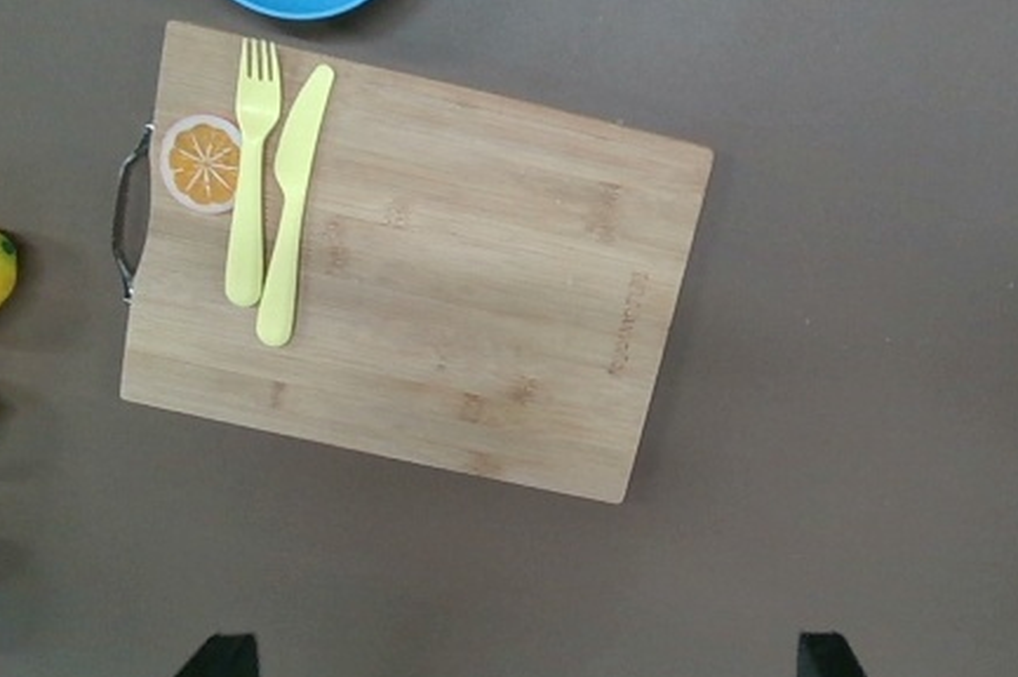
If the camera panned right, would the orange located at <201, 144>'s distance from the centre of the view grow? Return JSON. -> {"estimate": "yes"}
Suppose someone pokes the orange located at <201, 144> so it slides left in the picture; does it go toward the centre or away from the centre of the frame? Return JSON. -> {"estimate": "away from the centre"}
